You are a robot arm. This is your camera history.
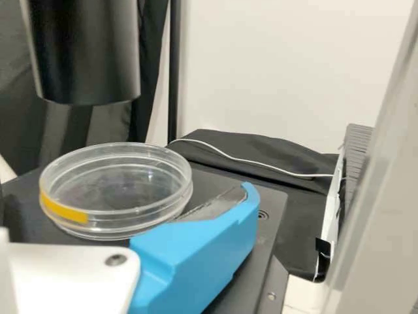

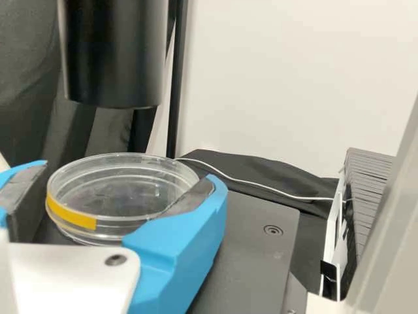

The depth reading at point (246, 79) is 79.0 centimeters.
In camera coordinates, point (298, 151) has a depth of 79.3 centimeters.
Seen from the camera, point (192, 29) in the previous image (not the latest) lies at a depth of 85.2 centimeters.
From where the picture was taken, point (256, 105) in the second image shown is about 80.4 centimeters away.
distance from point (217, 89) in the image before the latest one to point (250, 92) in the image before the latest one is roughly 10.3 centimeters
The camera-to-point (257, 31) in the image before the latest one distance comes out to 78.1 centimeters.
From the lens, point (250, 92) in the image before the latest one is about 84.4 centimeters away.
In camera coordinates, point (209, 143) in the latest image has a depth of 88.4 centimeters.
